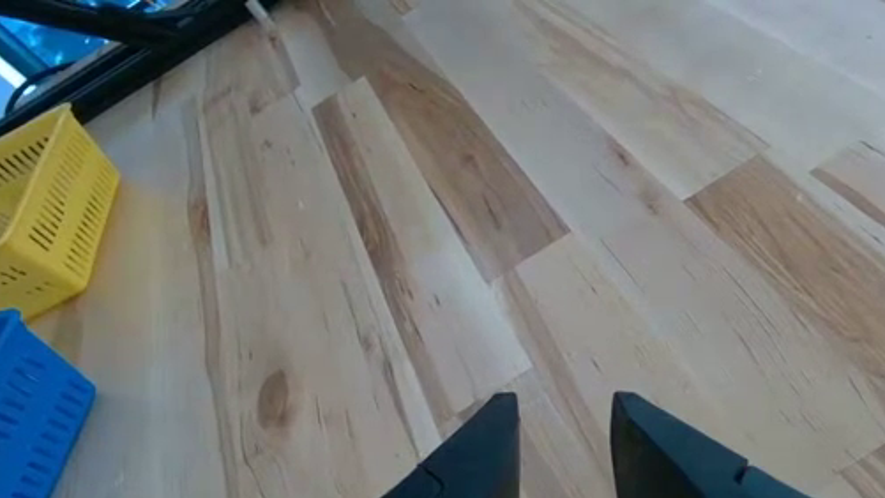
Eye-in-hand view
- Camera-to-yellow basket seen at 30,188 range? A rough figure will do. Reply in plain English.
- Somewhere near 35 cm.
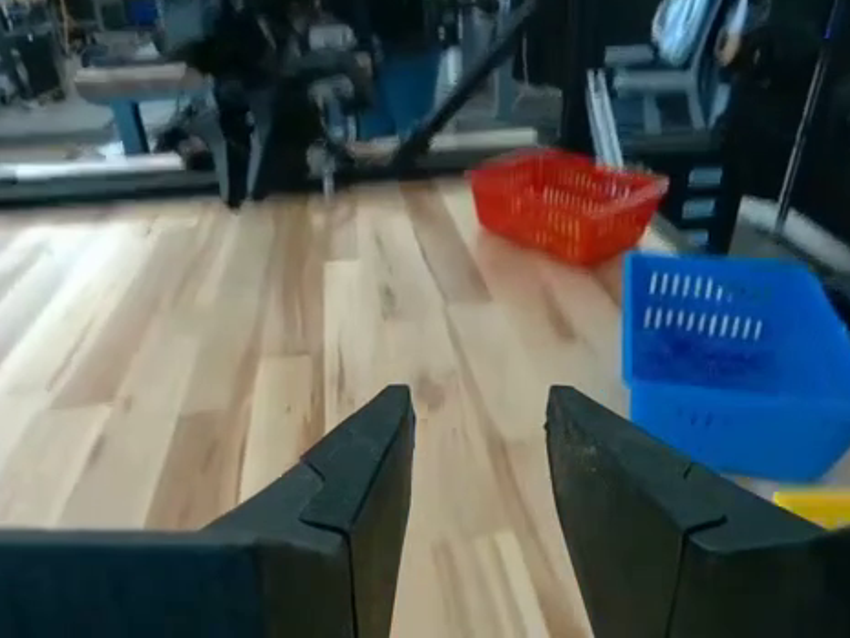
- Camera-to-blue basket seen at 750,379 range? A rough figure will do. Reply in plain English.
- Somewhere near 37 cm.
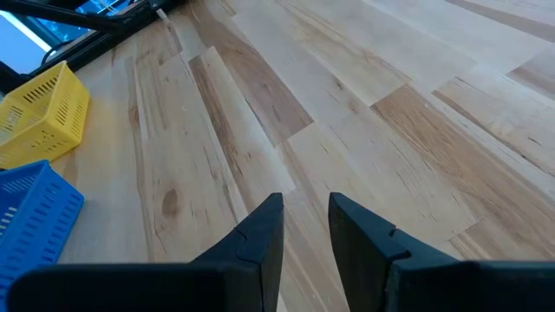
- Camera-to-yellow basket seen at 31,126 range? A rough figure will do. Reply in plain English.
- Somewhere near 33 cm.
